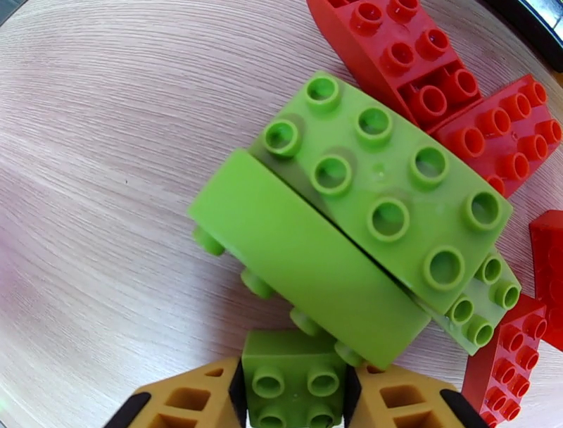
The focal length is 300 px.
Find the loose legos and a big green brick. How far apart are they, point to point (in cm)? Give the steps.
Loose legos: at (450, 127), depth ~ 7.4 cm
Big green brick: at (317, 260), depth ~ 6.5 cm
Difference in the image plane ~ 5.5 cm
Depth difference = 7.4 - 6.5 = 0.9 cm
Straight-line distance = sqrt(difference in the image plane**2 + depth difference**2) = sqrt(5.5**2 + 0.9**2) = 5.6 cm
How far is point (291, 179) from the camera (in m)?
0.069
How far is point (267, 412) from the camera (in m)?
0.077
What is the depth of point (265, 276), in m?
0.066
